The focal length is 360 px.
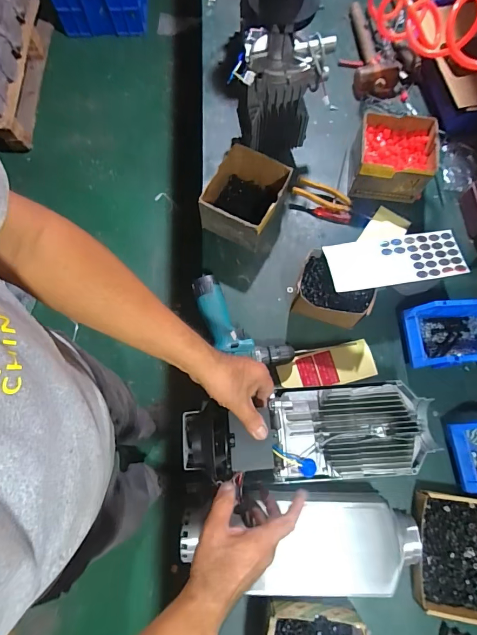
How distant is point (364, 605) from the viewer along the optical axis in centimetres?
62.1

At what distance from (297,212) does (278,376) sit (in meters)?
0.363

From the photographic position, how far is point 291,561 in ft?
1.826

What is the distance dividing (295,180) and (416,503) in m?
0.678

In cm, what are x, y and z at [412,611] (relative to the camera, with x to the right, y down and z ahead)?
(29.7, 50.1, 60.4)

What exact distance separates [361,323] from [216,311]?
292mm

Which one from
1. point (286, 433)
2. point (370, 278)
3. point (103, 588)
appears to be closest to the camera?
point (286, 433)

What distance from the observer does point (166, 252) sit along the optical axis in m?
1.718

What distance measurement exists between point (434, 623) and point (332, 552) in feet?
0.764

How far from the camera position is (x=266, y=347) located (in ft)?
2.252

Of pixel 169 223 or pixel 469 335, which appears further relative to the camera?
pixel 169 223

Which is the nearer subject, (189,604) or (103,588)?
(189,604)

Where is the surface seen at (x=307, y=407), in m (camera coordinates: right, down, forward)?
(0.100, 0.130, 0.521)

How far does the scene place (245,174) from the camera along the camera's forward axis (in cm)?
78.8

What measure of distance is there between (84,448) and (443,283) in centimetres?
72.8

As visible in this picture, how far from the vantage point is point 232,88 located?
2.921 ft

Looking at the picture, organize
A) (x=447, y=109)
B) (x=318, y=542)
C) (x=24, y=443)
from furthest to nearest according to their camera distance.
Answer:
(x=447, y=109)
(x=318, y=542)
(x=24, y=443)

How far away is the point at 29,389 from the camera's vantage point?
0.833ft

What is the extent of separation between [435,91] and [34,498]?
1.071m

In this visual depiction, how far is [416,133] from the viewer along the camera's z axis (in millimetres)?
764

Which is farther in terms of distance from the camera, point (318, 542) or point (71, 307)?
point (318, 542)

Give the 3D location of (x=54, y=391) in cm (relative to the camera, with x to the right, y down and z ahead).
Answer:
(-14.5, 5.9, 28.7)

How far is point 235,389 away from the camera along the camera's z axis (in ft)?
1.542
